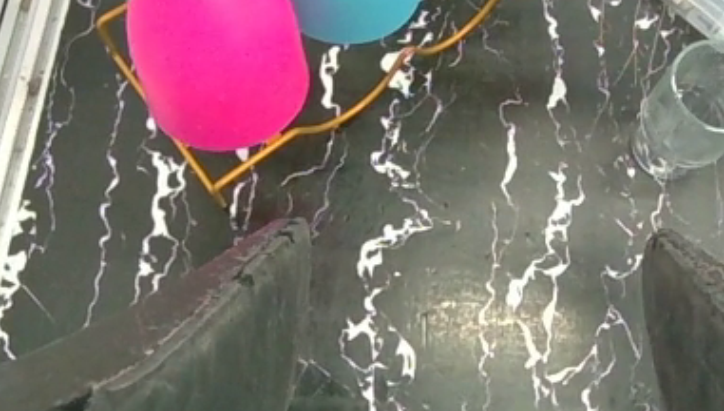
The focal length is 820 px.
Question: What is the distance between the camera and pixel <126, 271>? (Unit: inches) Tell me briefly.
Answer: Depth: 23.7 inches.

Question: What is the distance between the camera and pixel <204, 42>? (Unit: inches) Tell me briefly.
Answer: Depth: 14.6 inches.

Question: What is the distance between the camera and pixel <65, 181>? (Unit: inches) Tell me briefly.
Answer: Depth: 24.5 inches.

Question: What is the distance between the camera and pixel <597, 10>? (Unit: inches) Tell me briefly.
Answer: Depth: 25.5 inches.

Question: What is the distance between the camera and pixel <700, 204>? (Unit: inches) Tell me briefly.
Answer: Depth: 23.6 inches.

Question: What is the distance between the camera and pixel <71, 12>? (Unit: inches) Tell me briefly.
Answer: Depth: 26.0 inches.

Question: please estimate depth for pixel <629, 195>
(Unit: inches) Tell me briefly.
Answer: Depth: 23.7 inches.

